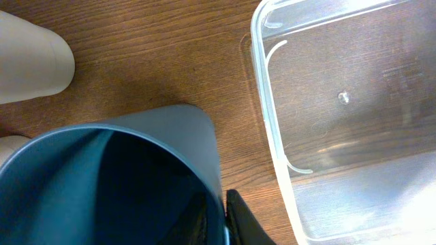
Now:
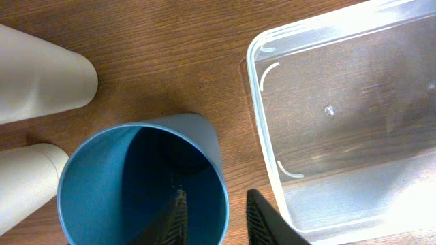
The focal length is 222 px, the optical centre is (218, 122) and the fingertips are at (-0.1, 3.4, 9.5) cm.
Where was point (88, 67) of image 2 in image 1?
[62, 47]
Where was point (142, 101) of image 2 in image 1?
[127, 86]
